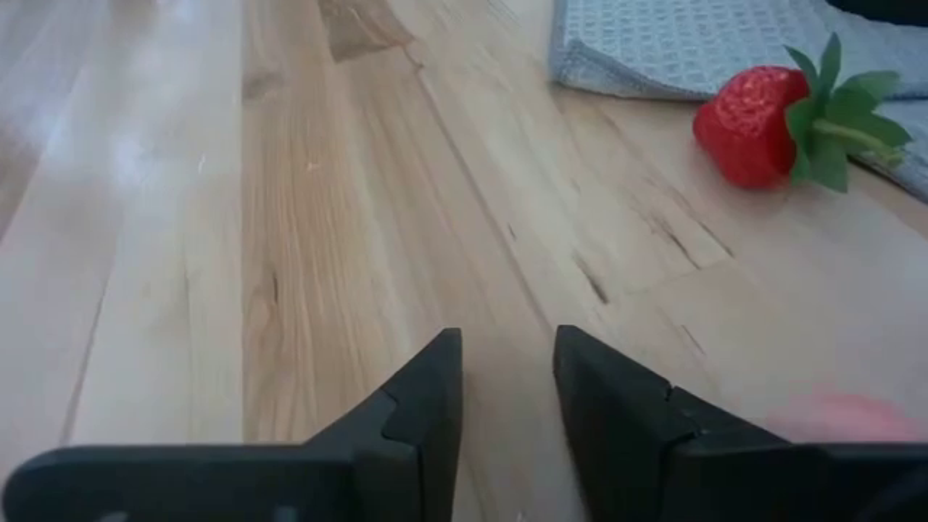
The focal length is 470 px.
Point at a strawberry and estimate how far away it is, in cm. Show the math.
Position in the image: (754, 125)
Endpoints: (776, 67), (840, 191)
Apparent size = √((840 - 776)² + (191 - 67)²) = 140 px
Real size ≈ 3.6 cm
Depth = focal length × real size / apparent size = 470 × 3.6 / 140 = 12.1 cm
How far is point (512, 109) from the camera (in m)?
0.175
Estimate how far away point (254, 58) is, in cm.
22.9
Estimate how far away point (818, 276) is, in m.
0.116
